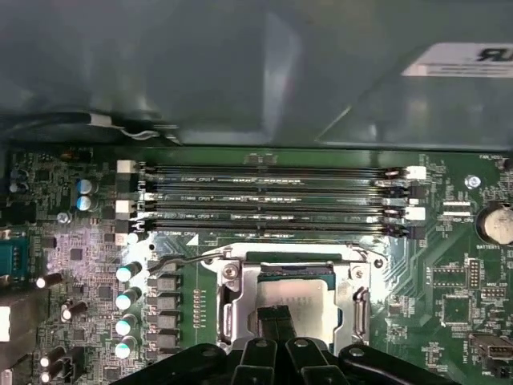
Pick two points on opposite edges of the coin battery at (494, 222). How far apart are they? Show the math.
True size: about 2.3 cm
Edges: (494, 201), (494, 243)
Size in pixels = 243 - 201 = 42 px
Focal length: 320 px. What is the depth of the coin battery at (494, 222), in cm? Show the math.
Depth = focal length * true size / size in pixels = 320 * 2.3 / 42 = 17.5 cm
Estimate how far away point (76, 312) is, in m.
0.170
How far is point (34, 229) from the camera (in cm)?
17.7
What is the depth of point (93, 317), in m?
0.177
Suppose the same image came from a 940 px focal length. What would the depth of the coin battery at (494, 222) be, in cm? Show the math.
Depth = focal length * true size / size in pixels = 940 * 2.3 / 42 = 51.5 cm
